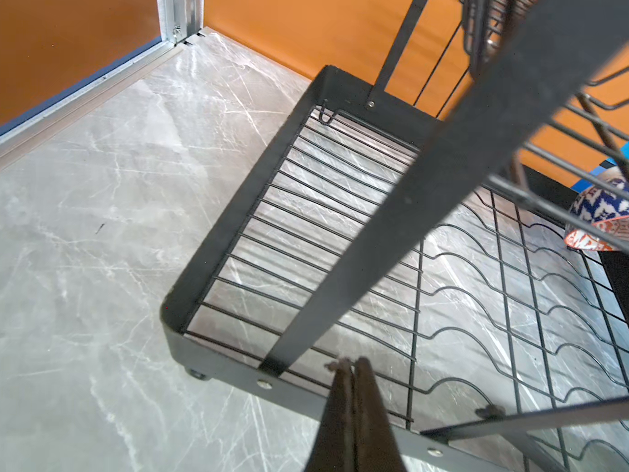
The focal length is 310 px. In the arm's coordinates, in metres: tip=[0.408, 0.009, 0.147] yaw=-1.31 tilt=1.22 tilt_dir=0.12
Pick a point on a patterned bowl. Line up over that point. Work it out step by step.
Patterned bowl: pixel (610, 212)
Going straight down, the gripper lands at: (271, 434)
Gap right in the picture: about 0.267 m
Gap up in the picture: about 0.156 m
Picture right, in the arm's axes = (cos(yaw), sin(yaw)) = (cos(-1.31), sin(-1.31)) = (0.258, -0.966)
Picture up, in the arm's axes = (-sin(yaw), cos(yaw)) = (0.966, 0.258)
Move = gap right * picture right + gap up * picture up = 0.267 * (0.258, -0.966) + 0.156 * (0.966, 0.258) = (0.220, -0.218) m
New position = tip + move = (0.408, 0.009) + (0.220, -0.218) = (0.628, -0.209) m
Length of the move = sqrt(0.220^2 + (-0.218)^2) = 0.310 m
Lined up before moving (within 0.02 m)? 0.310 >= 0.02, so no
